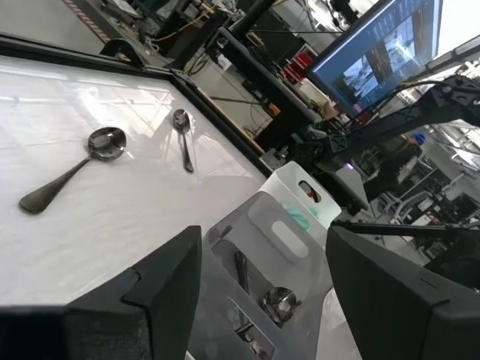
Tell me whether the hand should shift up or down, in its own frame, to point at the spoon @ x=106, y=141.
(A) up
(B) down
B
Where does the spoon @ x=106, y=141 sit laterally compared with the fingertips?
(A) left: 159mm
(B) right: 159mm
A
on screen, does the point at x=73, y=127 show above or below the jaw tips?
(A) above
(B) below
A
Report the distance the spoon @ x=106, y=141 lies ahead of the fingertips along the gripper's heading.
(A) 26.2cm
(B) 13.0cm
A
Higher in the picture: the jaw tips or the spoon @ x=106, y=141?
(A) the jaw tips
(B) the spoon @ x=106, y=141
B
